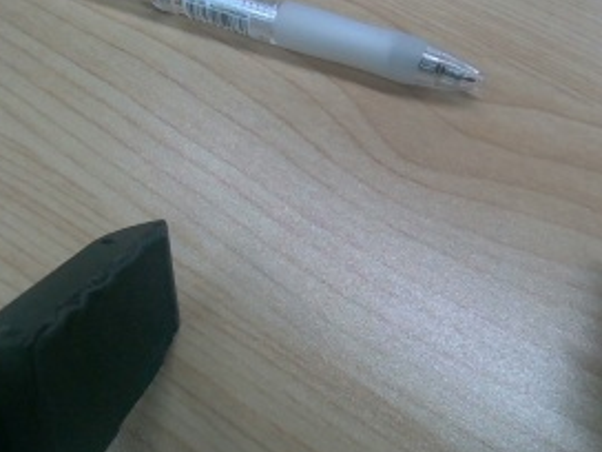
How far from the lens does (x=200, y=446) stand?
0.301 ft

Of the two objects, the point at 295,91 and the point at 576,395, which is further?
the point at 295,91

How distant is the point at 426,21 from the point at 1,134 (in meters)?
0.11

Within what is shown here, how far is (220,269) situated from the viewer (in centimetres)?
10.6

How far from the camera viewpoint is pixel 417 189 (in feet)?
0.35

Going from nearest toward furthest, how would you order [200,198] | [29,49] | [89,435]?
[89,435] < [200,198] < [29,49]

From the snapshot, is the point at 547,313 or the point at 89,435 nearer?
the point at 89,435

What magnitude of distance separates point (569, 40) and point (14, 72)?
0.15 metres

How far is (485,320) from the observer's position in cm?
9.4

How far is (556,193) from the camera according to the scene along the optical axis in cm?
10.3

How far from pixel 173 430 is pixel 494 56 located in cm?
11.5

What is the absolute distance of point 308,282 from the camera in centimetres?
10.2

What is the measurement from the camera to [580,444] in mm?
82

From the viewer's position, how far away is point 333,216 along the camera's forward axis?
0.355ft

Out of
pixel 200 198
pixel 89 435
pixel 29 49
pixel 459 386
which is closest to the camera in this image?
pixel 89 435

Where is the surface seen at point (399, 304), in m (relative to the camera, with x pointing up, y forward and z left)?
(-0.016, 0.098, -0.020)

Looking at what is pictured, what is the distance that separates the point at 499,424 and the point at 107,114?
115mm

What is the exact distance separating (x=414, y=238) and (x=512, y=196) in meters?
0.03

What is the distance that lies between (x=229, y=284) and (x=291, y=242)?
0.62 inches

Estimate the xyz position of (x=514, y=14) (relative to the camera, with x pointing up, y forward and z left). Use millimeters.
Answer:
(60, 127, -60)

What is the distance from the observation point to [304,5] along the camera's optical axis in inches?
4.89

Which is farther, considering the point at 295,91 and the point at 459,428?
the point at 295,91

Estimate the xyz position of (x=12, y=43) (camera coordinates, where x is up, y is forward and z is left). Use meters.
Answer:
(0.051, 0.142, 0.079)
